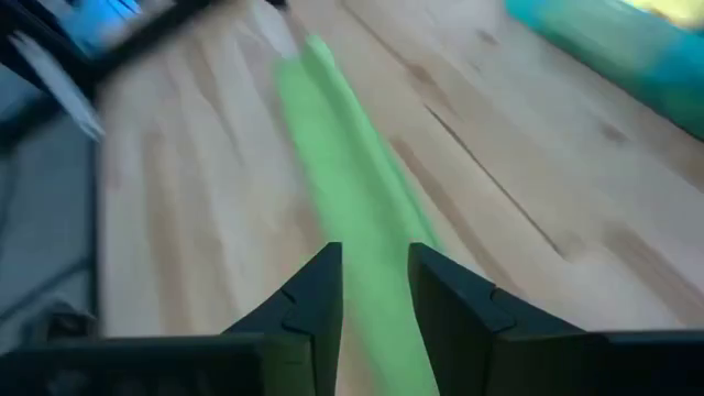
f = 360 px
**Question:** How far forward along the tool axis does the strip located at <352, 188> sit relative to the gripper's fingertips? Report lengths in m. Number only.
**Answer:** 0.190

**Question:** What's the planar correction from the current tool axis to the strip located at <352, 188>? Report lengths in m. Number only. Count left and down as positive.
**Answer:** (0.009, 0.046)

